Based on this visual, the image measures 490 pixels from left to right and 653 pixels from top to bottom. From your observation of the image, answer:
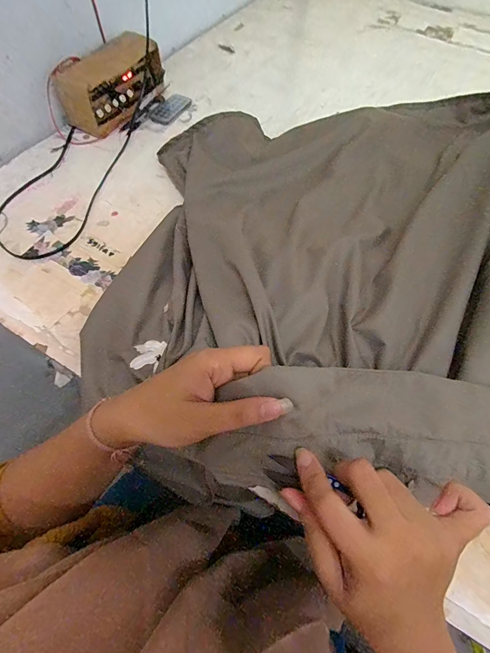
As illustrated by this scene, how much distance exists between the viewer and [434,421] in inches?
10.13

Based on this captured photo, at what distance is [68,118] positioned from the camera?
535 millimetres

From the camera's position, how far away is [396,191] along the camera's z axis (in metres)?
0.435

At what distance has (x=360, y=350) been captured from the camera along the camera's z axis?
1.057 ft

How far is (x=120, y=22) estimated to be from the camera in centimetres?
55.6

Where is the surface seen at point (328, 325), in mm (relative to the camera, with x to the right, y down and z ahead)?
(84, -1, 328)

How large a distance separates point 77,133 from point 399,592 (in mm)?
695

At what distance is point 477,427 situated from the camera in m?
0.269

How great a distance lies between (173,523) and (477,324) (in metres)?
0.356

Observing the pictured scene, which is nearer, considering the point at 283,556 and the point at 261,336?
the point at 261,336

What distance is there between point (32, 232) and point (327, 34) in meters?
0.766

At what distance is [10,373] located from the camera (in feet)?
2.298

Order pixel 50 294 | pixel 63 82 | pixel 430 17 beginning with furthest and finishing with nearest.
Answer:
pixel 430 17, pixel 63 82, pixel 50 294

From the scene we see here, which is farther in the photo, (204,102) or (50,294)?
(204,102)

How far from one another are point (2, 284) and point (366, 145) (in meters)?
0.523

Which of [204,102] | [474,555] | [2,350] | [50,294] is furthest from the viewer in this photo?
[2,350]

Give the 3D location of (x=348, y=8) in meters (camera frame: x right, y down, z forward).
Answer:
(0.253, -0.777, 0.796)

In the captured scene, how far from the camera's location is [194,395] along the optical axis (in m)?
0.227

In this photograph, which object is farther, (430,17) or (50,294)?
(430,17)

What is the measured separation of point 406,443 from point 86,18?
728 millimetres

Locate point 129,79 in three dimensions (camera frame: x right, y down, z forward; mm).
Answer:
(-196, -421, 555)

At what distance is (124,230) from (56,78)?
0.279m

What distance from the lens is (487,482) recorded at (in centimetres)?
26.4
